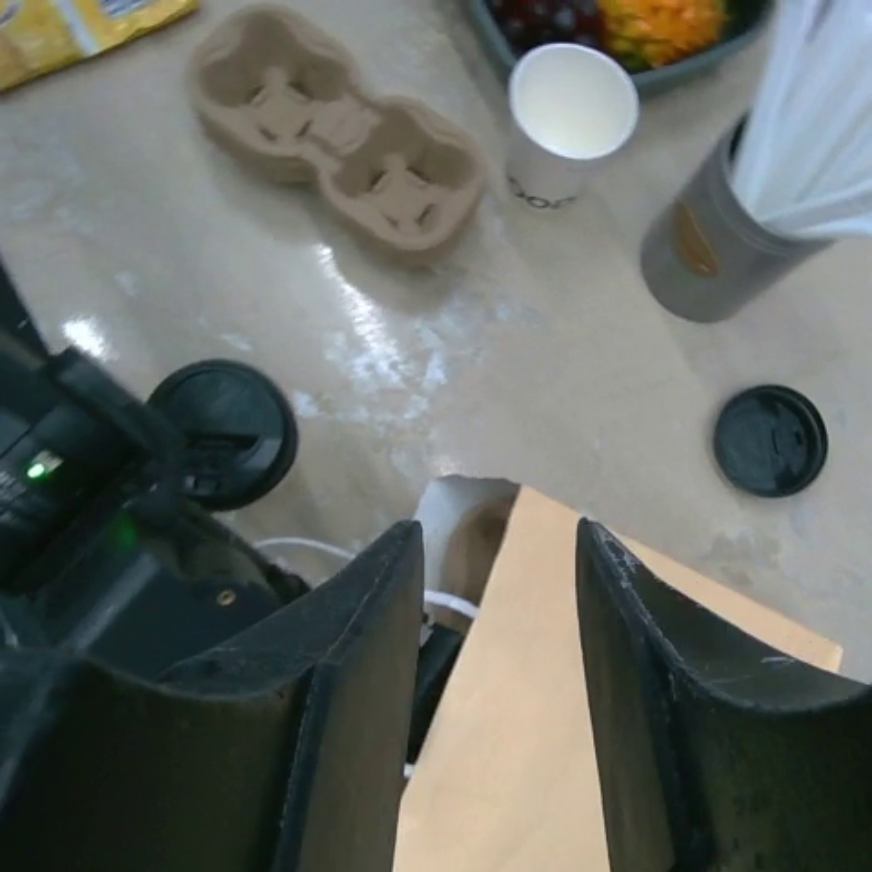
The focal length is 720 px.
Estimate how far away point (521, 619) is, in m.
0.344
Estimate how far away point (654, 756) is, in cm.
7.1
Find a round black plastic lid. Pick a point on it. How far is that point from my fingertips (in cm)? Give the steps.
Where the fingertips would meet: pixel (499, 534), depth ≈ 14.9 cm
Round black plastic lid: pixel (769, 436), depth ≈ 58.5 cm
Ahead = object depth − fingertip depth = 58.5 − 14.9 = 43.6 cm
Right of the fingertips ≈ 21.7 cm
Down from the fingertips ≈ -2.8 cm
Distance = √(ahead² + right² + down²) = √(43.6² + 21.7² + (-2.8)²) = 48.8 cm
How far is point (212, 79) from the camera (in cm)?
49.3
